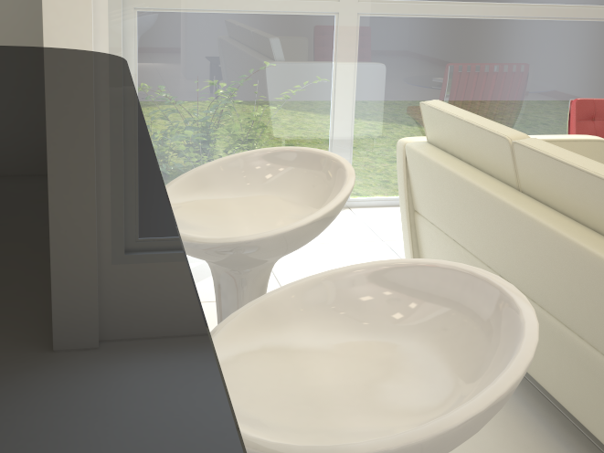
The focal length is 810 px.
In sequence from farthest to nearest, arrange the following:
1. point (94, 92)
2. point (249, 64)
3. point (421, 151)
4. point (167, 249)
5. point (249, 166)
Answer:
point (249, 64)
point (421, 151)
point (249, 166)
point (94, 92)
point (167, 249)

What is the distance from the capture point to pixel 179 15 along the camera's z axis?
176 inches

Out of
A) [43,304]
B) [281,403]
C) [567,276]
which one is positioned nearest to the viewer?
[43,304]

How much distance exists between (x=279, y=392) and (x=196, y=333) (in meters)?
0.61

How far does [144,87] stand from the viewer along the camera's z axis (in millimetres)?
4536

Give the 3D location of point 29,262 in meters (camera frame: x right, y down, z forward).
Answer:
(-0.19, 0.02, 0.55)

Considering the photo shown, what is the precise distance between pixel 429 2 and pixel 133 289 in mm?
4566

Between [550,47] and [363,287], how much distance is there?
427cm

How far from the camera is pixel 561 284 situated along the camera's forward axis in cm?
233

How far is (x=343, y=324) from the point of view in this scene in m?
1.23

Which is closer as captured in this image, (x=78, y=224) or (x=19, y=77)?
(x=78, y=224)

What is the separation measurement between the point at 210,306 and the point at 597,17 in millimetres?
3200

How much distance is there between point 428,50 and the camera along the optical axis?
4.88 metres

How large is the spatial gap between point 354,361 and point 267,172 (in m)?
0.85

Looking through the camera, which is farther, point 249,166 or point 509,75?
point 509,75

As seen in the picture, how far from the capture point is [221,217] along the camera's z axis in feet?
5.76

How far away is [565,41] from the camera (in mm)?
5074

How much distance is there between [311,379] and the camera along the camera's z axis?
109 cm

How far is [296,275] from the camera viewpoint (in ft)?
12.8

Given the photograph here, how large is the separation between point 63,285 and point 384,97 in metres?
4.51

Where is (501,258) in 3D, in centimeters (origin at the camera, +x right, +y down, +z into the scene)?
(65, 10, 270)

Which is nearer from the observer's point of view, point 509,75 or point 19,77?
point 19,77

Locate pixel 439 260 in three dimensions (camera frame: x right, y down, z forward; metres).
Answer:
(0.20, 0.05, 1.21)
